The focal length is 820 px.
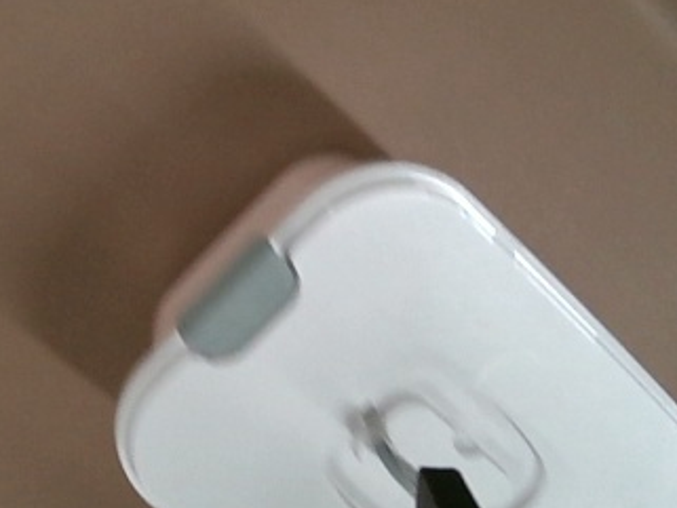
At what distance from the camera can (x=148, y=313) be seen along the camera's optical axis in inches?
22.12

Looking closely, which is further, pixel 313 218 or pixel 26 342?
pixel 26 342

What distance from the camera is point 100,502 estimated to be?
604mm

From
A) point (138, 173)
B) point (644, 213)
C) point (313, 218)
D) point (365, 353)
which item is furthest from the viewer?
point (644, 213)

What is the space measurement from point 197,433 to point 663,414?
26.5cm

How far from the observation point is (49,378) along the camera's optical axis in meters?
0.560

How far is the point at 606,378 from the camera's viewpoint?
1.571ft

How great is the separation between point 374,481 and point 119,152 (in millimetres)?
256

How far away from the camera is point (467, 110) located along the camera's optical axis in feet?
1.869

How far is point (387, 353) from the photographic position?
0.441 m

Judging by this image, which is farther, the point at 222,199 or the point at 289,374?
the point at 222,199

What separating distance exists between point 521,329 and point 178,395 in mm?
185

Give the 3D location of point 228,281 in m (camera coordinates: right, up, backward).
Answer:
(-0.055, -0.014, -0.407)

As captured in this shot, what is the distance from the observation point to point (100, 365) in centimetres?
56.6

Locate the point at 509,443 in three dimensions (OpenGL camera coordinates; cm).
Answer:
(9.4, -10.6, -48.4)

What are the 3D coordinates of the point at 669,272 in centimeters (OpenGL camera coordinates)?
(24.7, -1.3, -65.7)

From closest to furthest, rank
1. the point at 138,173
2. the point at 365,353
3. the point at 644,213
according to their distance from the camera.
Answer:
the point at 365,353 → the point at 138,173 → the point at 644,213

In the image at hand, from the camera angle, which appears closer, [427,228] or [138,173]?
[427,228]

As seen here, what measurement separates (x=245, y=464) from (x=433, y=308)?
13.0 cm

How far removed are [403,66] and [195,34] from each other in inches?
5.53

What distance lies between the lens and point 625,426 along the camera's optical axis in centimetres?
49.4

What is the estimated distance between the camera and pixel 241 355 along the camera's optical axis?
0.418m

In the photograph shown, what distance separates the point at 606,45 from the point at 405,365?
0.283 metres
